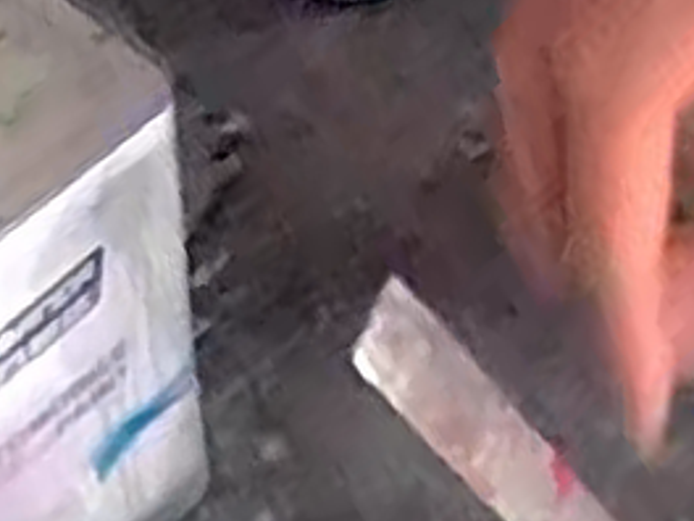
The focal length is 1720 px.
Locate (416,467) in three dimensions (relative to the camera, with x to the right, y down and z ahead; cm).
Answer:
(3.0, 8.8, 73.3)

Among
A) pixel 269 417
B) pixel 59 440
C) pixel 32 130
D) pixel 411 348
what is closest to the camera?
pixel 411 348

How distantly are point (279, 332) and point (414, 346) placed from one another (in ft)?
0.98

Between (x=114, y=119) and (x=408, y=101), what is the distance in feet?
1.16

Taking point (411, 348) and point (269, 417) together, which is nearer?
point (411, 348)

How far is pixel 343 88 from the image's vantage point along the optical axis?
2.831 feet

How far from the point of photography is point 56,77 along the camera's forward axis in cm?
52.5

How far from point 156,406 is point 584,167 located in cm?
27.4

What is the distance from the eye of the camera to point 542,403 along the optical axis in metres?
0.76

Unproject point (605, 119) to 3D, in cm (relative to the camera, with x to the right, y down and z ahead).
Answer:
(5.8, -3.1, 38.5)

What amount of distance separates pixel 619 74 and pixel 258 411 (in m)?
0.38

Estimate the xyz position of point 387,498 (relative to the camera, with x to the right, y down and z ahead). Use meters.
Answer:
(0.017, 0.101, 0.728)

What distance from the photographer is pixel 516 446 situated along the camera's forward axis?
50.6 centimetres

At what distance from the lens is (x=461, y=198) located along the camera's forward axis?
804mm

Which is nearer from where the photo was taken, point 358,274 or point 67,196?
point 67,196

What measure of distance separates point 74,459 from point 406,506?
184mm

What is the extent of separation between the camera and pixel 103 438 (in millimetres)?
601

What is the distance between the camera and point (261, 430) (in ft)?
2.39

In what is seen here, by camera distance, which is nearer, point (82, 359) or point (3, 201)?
point (3, 201)

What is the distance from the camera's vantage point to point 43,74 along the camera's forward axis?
52.5cm

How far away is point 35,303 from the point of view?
20.40 inches

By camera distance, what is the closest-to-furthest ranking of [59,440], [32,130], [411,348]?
[411,348] < [32,130] < [59,440]
